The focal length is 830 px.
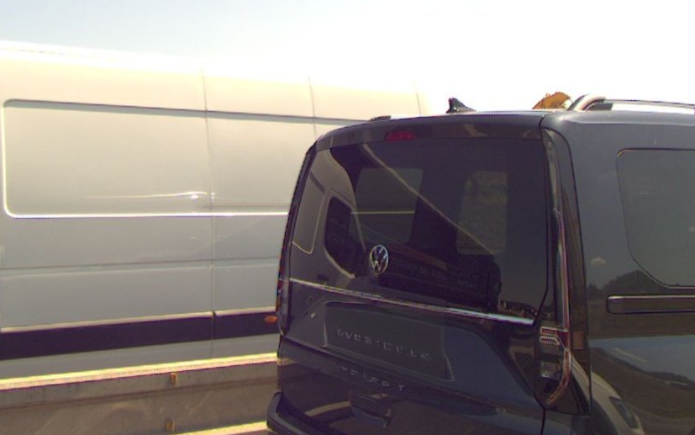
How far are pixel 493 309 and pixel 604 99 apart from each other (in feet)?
4.03

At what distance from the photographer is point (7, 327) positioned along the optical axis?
4746 mm

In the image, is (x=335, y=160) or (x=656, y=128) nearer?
(x=335, y=160)

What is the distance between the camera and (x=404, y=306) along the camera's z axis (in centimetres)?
209

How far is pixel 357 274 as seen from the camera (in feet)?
6.94

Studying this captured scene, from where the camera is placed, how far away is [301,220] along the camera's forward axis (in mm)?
2047

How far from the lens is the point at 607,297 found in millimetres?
2688

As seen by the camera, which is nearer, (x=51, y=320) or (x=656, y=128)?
(x=656, y=128)

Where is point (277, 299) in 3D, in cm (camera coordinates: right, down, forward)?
(-17, 20, 204)

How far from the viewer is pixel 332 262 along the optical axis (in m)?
2.00

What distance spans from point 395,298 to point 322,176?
0.36m

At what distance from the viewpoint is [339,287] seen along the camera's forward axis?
2.03m

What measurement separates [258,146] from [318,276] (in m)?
0.35

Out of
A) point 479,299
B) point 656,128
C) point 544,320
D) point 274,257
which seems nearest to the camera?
point 274,257

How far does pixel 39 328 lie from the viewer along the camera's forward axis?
491cm

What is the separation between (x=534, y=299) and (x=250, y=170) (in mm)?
920

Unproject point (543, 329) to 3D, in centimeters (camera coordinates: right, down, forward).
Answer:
(57, 32, 258)

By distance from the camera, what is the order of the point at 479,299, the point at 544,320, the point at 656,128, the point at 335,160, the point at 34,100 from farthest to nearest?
the point at 34,100 → the point at 656,128 → the point at 544,320 → the point at 479,299 → the point at 335,160

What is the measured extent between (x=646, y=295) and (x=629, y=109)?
2.44 feet

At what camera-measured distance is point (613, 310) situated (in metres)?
2.64

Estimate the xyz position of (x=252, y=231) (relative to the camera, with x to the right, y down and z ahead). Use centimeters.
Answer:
(-25, 4, 215)

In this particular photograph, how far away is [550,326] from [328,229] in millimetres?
813

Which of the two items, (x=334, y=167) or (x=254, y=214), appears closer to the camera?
(x=254, y=214)
